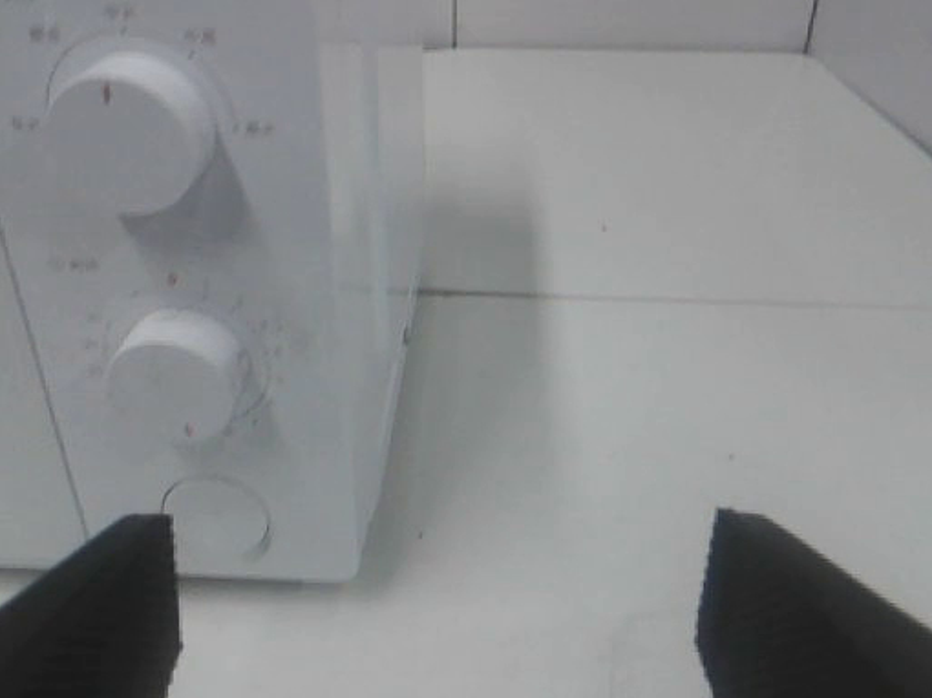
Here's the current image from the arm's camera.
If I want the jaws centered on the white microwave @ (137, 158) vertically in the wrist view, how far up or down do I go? Up 3.5cm
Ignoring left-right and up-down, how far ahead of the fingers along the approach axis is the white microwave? 12.4cm
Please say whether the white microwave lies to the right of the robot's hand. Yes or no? No
